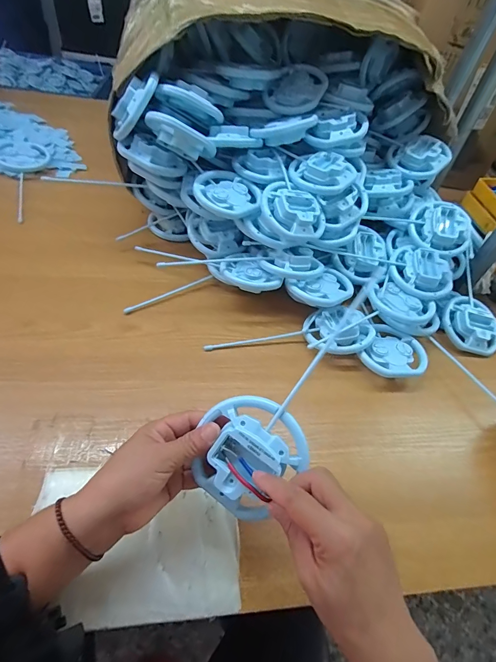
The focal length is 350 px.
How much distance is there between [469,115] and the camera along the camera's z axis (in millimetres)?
736

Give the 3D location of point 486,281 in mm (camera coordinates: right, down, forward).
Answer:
(438, -91, 652)

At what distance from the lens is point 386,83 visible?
0.649 metres

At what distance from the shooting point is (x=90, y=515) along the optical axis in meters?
0.268

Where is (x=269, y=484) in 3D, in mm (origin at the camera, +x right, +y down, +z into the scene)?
(17, 118, 271)

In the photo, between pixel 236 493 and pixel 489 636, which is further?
pixel 489 636

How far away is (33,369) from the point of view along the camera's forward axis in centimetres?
46.2

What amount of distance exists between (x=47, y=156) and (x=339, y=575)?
937 mm

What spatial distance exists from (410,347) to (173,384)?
1.147ft

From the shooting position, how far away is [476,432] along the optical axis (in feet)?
1.595

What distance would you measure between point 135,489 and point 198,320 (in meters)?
0.305

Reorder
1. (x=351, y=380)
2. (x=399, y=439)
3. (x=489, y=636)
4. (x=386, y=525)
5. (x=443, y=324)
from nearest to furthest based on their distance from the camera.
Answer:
(x=386, y=525)
(x=399, y=439)
(x=351, y=380)
(x=443, y=324)
(x=489, y=636)

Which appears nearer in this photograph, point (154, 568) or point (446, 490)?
point (154, 568)

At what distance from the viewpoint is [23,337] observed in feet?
1.623

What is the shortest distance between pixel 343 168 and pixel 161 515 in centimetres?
52.5

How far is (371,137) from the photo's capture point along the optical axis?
68.7 centimetres

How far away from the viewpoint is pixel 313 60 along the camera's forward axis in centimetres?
67.4

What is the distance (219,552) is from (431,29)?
1.010m

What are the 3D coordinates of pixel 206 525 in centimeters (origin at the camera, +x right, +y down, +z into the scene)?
(-4.2, 19.9, 36.3)

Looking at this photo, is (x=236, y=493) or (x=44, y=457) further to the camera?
(x=44, y=457)

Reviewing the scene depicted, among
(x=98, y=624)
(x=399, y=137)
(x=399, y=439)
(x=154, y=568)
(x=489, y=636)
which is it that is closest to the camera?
(x=98, y=624)

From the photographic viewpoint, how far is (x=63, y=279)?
0.623 metres
